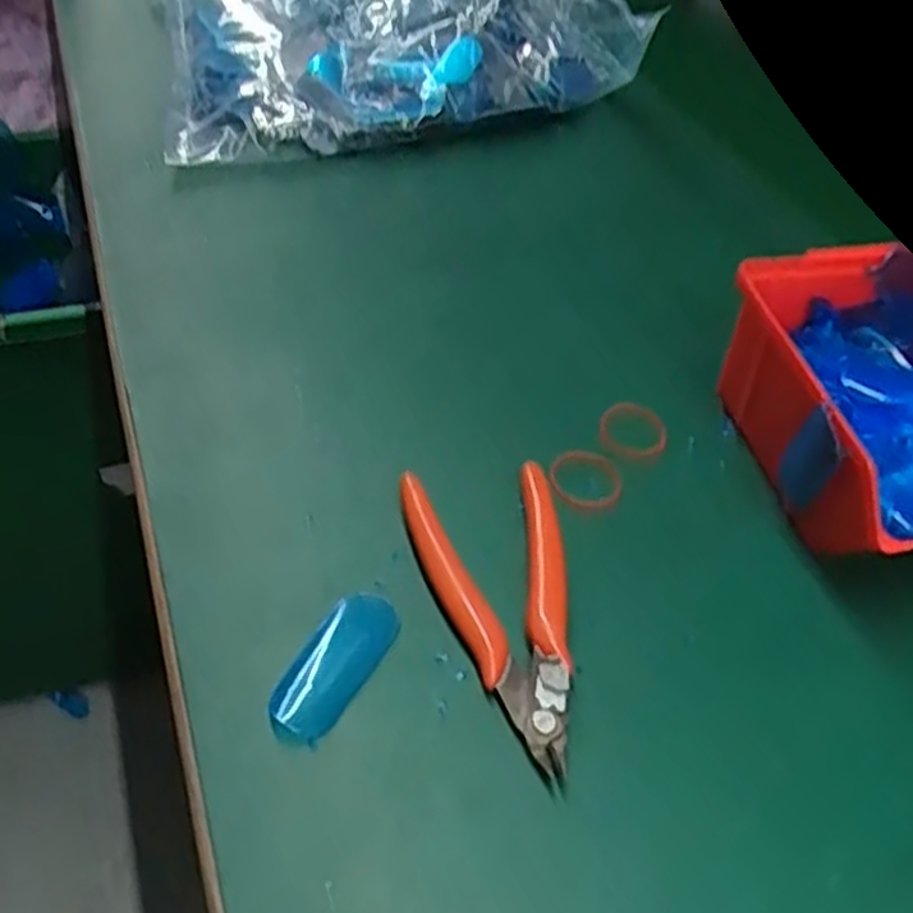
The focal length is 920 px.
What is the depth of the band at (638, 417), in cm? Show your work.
Endpoints: (598, 432), (667, 432)
Real span: about 3.0 cm
Span in the image = 667 - 598 = 69 px
Depth = focal length * real span / span in the image = 920 * 3.0 / 69 = 40.0 cm
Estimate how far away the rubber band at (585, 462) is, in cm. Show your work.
Endpoints: (549, 481), (622, 481)
Real span: about 2.9 cm
Span in the image = 622 - 549 = 73 px
Depth = focal length * real span / span in the image = 920 * 2.9 / 73 = 36.5 cm
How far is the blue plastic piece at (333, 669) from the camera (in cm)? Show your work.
Endpoints: (384, 598), (280, 739)
Real span: about 6.0 cm
Span in the image = sqrt((384 - 280)^2 + (739 - 598)^2) = 175 px
Depth = focal length * real span / span in the image = 920 * 6.0 / 175 = 31.5 cm
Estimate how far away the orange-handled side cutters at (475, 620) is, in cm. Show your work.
Endpoints: (405, 472), (563, 784)
Real span: about 12.4 cm
Span in the image = sqrt((563 - 405)^2 + (784 - 472)^2) = 350 px
Depth = focal length * real span / span in the image = 920 * 12.4 / 350 = 32.6 cm
